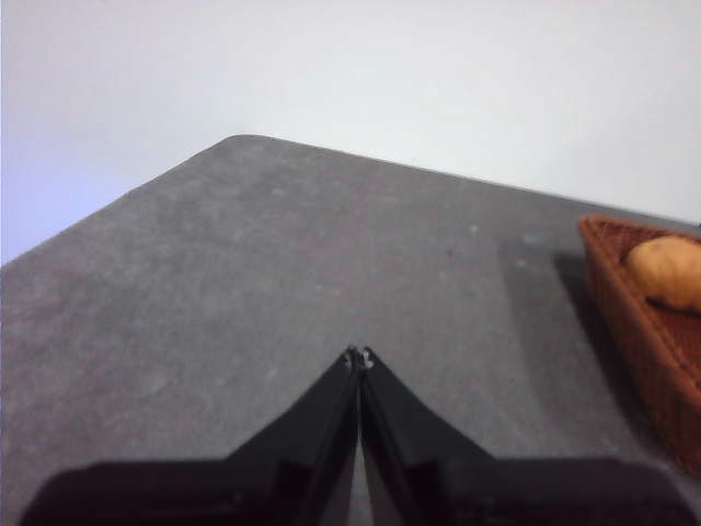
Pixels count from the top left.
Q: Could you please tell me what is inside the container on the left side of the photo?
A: The container is actually on the right; it holds a rounded yellow-orange item.
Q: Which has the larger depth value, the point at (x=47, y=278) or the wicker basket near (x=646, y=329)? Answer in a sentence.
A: The farther one is the point at (x=47, y=278).
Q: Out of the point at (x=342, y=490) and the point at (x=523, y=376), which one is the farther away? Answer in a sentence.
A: It's the point at (x=523, y=376).
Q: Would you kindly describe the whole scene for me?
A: A mostly bare, dark gray surface fills much of the view, with a plain pale wall behind it. At the right edge, a reddish-brown container is partly visible with a rounded yellow-orange item inside. Two dark gripper fingers come up from the bottom, with their tips close together.
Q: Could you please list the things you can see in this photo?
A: There is a dark gray surface, a reddish-brown container with a rounded yellow-orange item in it, a pale wall, and dark gripper fingers.
